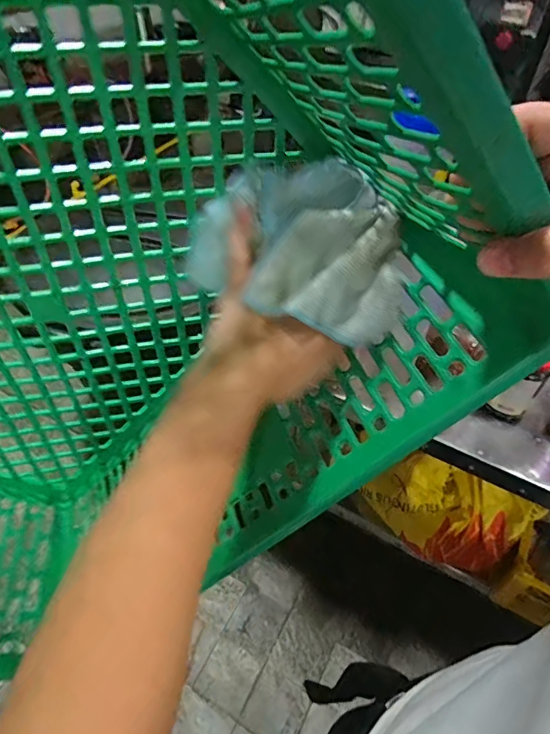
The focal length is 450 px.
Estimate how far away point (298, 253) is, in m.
0.26
